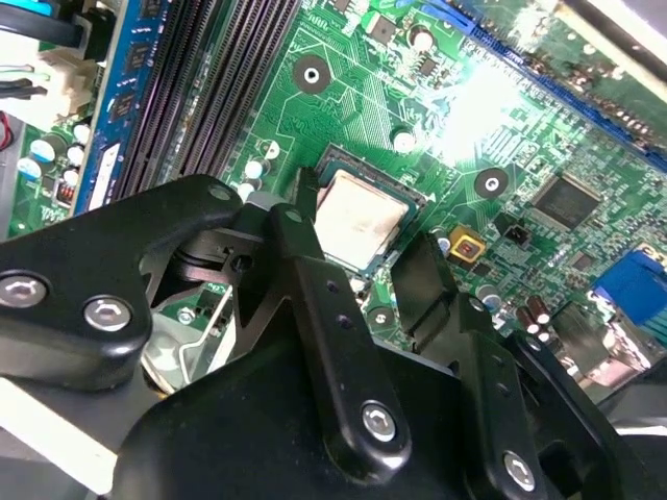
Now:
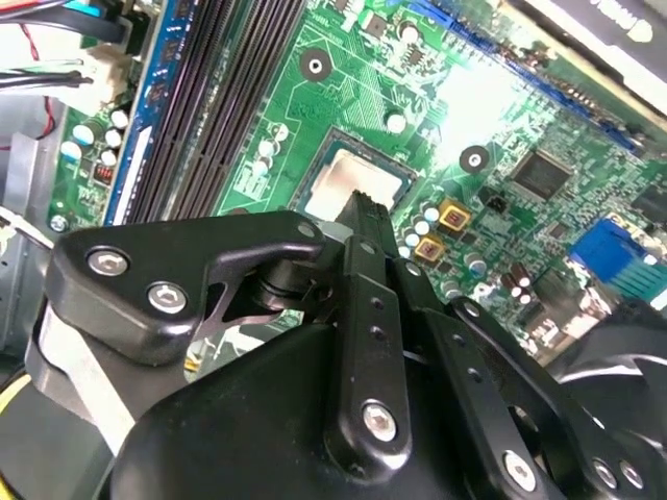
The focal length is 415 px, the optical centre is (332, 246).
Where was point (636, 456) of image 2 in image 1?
out of view
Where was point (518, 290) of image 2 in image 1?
[536, 327]
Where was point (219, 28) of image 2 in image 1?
[198, 30]
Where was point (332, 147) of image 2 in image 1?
[330, 167]
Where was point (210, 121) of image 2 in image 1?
[189, 136]
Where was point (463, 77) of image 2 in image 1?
[482, 91]
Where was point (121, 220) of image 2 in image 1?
hidden
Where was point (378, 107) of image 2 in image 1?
[384, 123]
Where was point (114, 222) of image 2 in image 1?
hidden
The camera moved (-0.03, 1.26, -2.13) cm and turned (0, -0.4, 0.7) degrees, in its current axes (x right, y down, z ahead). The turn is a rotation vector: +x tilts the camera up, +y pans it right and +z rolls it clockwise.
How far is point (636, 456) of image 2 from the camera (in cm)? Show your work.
In image 1: out of view, so can't triangulate
Depth by eye ~ 12.3 cm
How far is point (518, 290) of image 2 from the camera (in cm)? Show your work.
In image 1: (536, 327)
Lens distortion: small
Without the rotation = (536, 327) rotated by (0, 0.4, -0.7) degrees = (541, 325)
Parallax in y = 325 - 290 = 35 px
Pixels from centre = 325 - 246 = 79 px
Depth = (focal length * move down - pixels from centre * move ahead) / parallax = (415 * 1.26 - 79 * (-2.13)) / 35 = (522.9 - (-168.27)) / 35 = 691.17 / 35 = 19.7 cm
